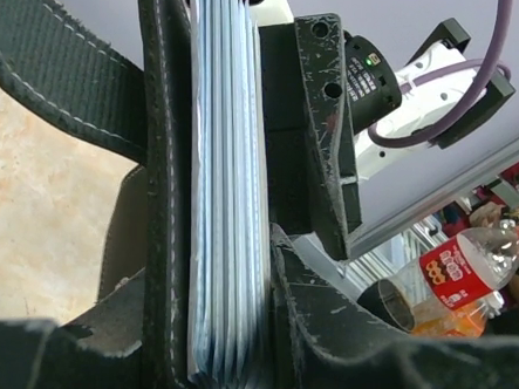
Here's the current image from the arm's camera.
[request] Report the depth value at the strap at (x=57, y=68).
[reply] About 11.5 cm
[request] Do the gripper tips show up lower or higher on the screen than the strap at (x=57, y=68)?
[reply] Lower
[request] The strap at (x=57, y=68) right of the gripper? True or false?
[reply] False
